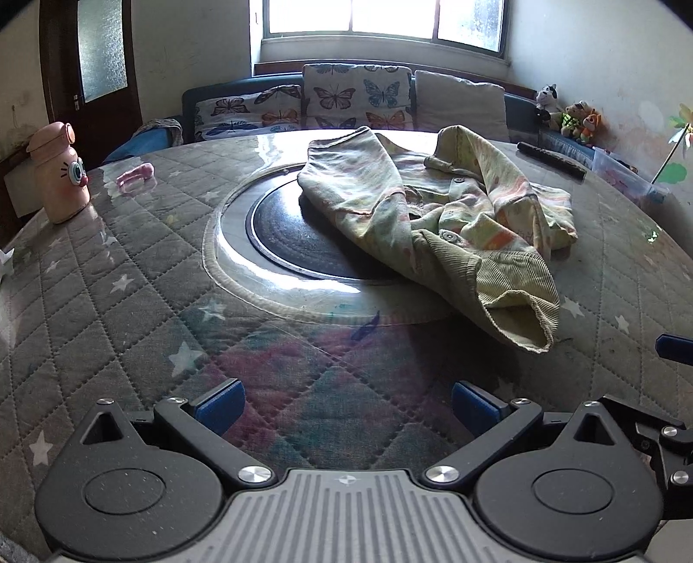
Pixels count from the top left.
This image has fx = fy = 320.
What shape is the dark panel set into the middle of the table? Round, like a disc
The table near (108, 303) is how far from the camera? Roughly 21.5 cm
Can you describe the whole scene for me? A gripper with two jaws reaches over a table with a grey quilted, star-patterned cover, where a light shirt lies in a heap. A pink bottle stands on the left, and a long dark object lies at the back right. Behind the table are a sofa with cushions, some stuffed toys and a bright window.
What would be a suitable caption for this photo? A robot gripper faces a crumpled patterned shirt on a table with a quilted cover.
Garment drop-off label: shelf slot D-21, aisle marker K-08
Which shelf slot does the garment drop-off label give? The label gives shelf slot D-21.
